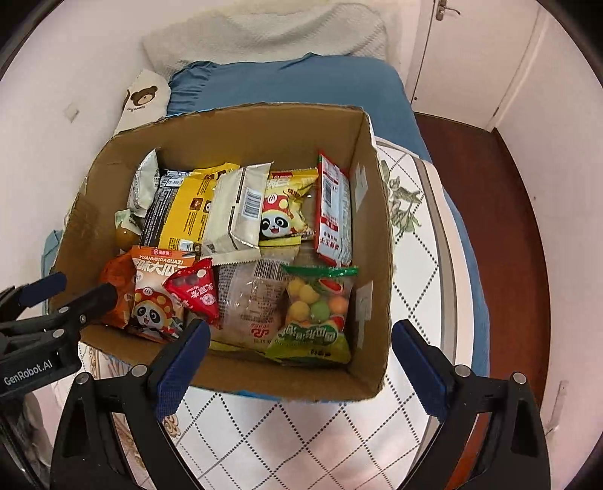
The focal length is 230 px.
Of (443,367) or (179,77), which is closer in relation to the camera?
(443,367)

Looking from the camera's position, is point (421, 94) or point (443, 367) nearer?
point (443, 367)

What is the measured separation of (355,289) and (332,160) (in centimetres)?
16.1

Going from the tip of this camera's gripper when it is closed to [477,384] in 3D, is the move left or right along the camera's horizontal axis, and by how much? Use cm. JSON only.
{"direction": "right", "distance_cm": 6.3}

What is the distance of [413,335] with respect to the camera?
94 millimetres

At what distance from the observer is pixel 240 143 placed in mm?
251

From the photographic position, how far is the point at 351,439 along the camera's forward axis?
0.194 m

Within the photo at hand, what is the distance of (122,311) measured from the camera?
0.198m

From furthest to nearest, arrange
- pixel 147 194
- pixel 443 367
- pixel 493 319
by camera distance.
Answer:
pixel 493 319 → pixel 147 194 → pixel 443 367

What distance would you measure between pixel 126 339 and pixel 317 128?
1.024ft

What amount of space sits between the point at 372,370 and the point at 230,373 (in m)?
0.106

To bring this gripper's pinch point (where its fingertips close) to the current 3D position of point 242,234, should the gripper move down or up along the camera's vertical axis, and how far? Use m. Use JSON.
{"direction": "up", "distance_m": 0.057}

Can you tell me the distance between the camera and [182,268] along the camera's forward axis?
21.3 cm

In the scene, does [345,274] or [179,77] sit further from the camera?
[179,77]

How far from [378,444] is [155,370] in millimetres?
256

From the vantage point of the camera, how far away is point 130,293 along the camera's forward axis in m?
0.217

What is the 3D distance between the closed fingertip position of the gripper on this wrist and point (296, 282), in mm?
84

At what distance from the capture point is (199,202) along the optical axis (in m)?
0.251

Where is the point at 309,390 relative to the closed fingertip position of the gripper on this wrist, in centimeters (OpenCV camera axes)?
(0.5, 5.1, 0.4)

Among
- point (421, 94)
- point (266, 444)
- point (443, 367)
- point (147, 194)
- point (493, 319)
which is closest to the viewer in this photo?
point (443, 367)

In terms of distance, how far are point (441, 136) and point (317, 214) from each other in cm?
170.5

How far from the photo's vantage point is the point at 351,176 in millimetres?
271

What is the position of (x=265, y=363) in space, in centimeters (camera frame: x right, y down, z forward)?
(-3.5, 10.7, 21.3)

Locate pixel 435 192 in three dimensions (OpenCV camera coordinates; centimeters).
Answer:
(19.7, -9.3, 28.8)

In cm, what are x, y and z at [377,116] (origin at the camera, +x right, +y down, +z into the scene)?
(31.2, -56.9, 78.5)

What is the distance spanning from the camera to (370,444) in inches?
7.51

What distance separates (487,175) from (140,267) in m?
1.901
